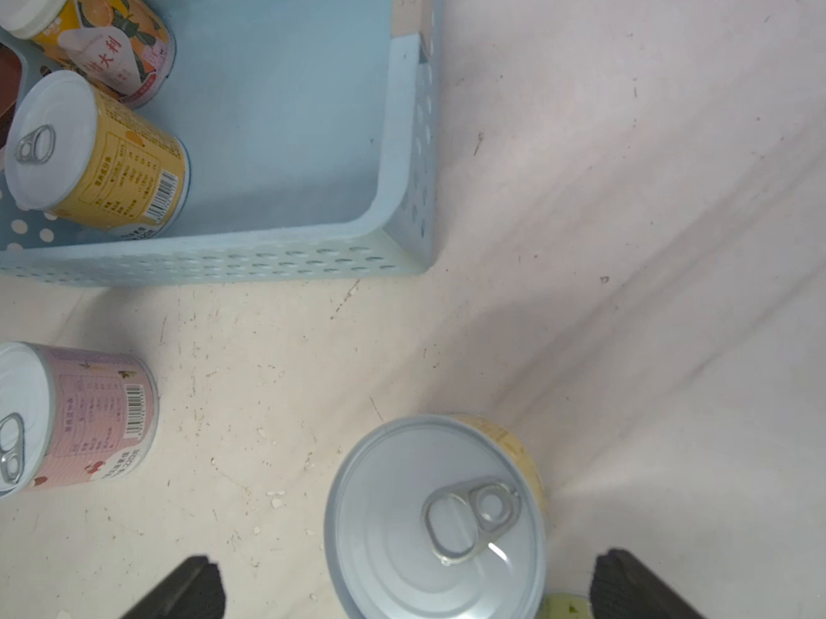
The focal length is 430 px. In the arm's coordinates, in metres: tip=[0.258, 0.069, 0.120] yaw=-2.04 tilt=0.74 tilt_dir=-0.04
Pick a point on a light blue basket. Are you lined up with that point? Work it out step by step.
Light blue basket: at (297, 100)
Where the gripper would land, going straight down: (457, 528)
Gap right in the picture ≈ -0.109 m
Gap up in the picture ≈ 0.213 m
Picture right, in the arm's axes = (cos(yaw), sin(yaw)) = (cos(-2.04), sin(-2.04)) = (-0.452, -0.892)
Picture up, in the arm's axes = (-sin(yaw), cos(yaw)) = (0.892, -0.452)
Move = gap right * picture right + gap up * picture up = -0.109 * (-0.452, -0.892) + 0.213 * (0.892, -0.452) = (0.239, 0.001) m
New position = tip + move = (0.258, 0.069) + (0.239, 0.001) = (0.497, 0.070) m
Length of the move = sqrt(0.239^2 + 0.001^2) = 0.239 m
Lined up (within 0.02 m)? 0.239 >= 0.02, so no
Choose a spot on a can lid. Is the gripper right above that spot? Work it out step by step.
Can lid: at (432, 514)
Where the gripper would land, going straight down: (457, 528)
Gap right in the picture ≈ -0.009 m
Gap up in the picture ≈ 0.004 m
Picture right, in the arm's axes = (cos(yaw), sin(yaw)) = (cos(-2.04), sin(-2.04)) = (-0.452, -0.892)
Picture up, in the arm's axes = (-sin(yaw), cos(yaw)) = (0.892, -0.452)
Move = gap right * picture right + gap up * picture up = -0.009 * (-0.452, -0.892) + 0.004 * (0.892, -0.452) = (0.008, 0.006) m
New position = tip + move = (0.258, 0.069) + (0.008, 0.006) = (0.266, 0.075) m
Length of the move = sqrt(0.008^2 + 0.006^2) = 0.010 m
Lined up (within 0.02 m)? 0.010 < 0.02, so yes
